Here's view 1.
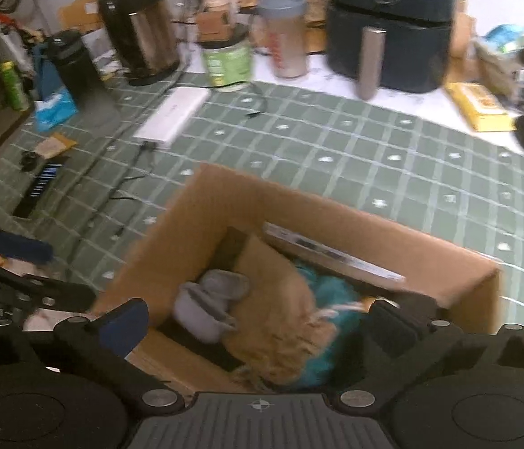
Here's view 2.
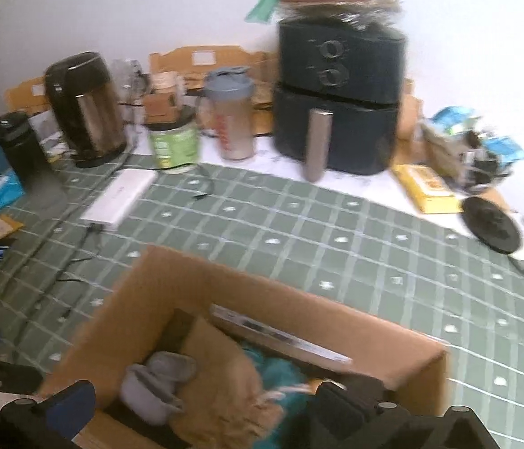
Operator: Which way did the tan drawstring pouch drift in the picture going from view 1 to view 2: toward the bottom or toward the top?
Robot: toward the bottom
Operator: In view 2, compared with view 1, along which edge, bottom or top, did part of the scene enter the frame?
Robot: top
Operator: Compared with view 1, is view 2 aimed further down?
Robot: no
